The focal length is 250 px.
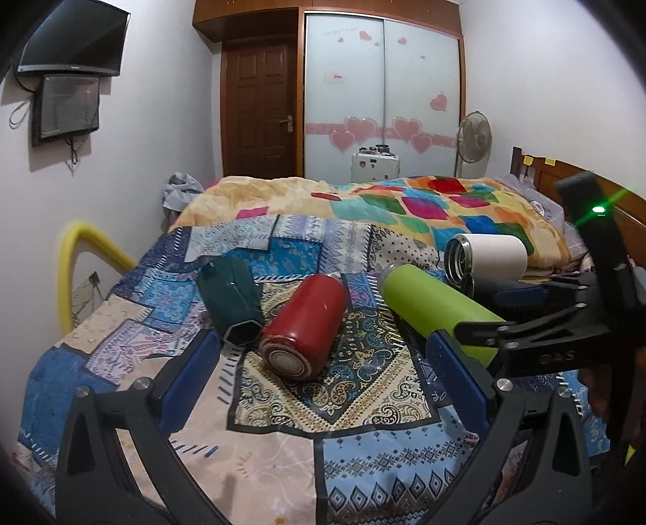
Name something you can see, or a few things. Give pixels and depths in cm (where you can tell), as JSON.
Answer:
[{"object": "dark green faceted cup", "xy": [233, 301], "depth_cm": 24.0}, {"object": "white cup", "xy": [489, 257], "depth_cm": 30.0}, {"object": "red cup", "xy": [303, 326], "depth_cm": 20.3}, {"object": "headboard", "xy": [565, 173]}, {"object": "yellow padded rail", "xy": [70, 267]}, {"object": "colourful quilt", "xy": [403, 206], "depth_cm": 78.3}]

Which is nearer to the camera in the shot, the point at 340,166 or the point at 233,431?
the point at 233,431

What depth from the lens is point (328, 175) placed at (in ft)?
6.896

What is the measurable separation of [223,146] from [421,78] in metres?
2.183

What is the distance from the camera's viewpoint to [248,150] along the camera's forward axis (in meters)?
2.484

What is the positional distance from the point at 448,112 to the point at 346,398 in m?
2.478

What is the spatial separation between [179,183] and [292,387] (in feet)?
5.803

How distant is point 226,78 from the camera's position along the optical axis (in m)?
2.054

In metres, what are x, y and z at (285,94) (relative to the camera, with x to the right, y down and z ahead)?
(-0.403, -1.760, 2.198)

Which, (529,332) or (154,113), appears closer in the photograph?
(529,332)

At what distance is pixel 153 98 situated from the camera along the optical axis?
1130 mm

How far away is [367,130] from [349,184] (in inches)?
42.64

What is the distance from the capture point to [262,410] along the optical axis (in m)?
0.176

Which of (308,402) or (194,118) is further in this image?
(194,118)

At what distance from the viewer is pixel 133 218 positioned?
116.0cm

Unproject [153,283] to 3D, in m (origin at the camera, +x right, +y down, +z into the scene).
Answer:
(-0.413, 0.057, 0.500)

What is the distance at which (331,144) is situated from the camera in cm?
197.8

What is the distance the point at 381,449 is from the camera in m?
0.140
